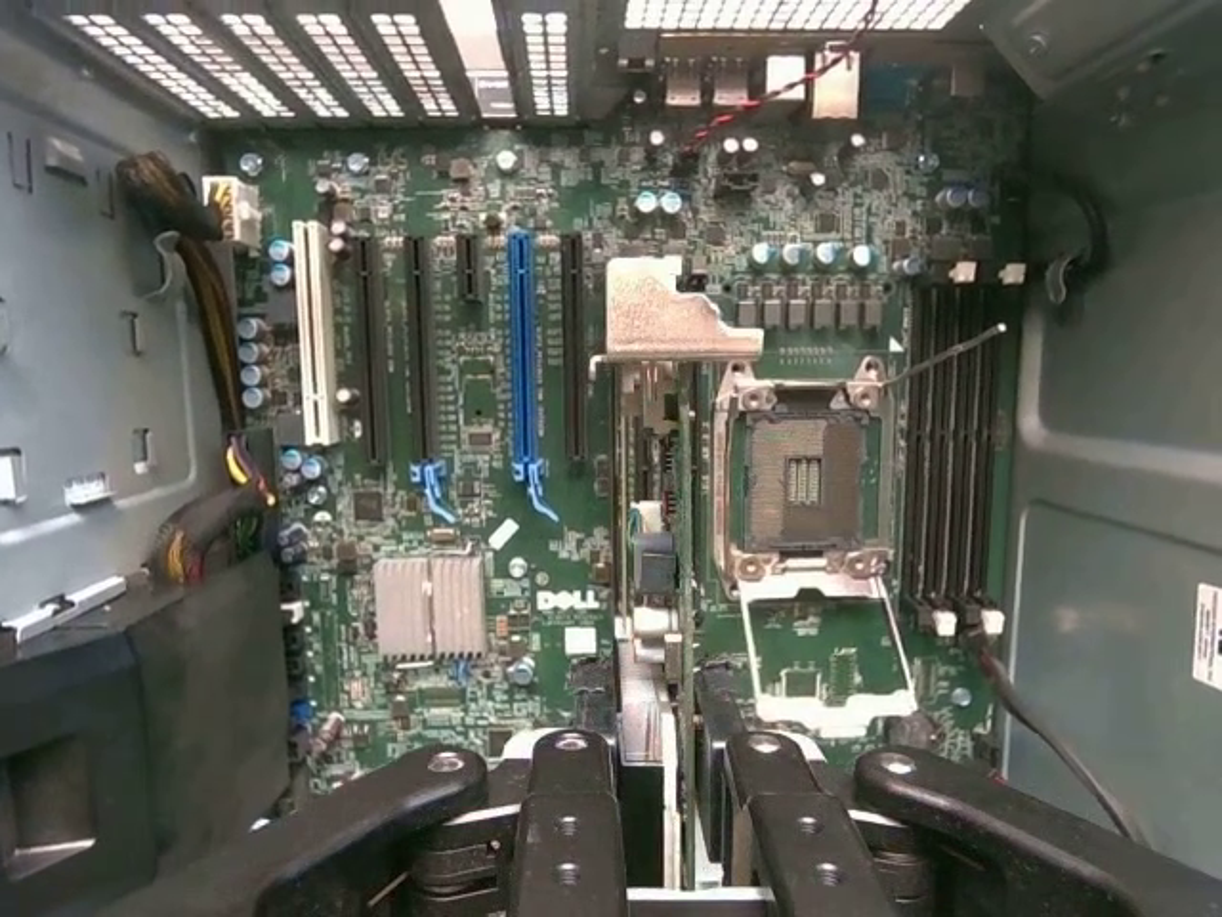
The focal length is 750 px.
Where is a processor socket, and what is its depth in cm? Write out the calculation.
Position in the image: (802, 478)
Edges: (796, 380), (822, 736)
Size in the image = sqrt((822 - 796)^2 + (736 - 380)^2) = 357 px
Actual size: about 13.9 cm
Depth = focal length * actual size / size in the image = 750 * 13.9 / 357 = 29.2 cm
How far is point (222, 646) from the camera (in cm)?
24.5
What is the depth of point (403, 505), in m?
0.313
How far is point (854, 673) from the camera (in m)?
0.331
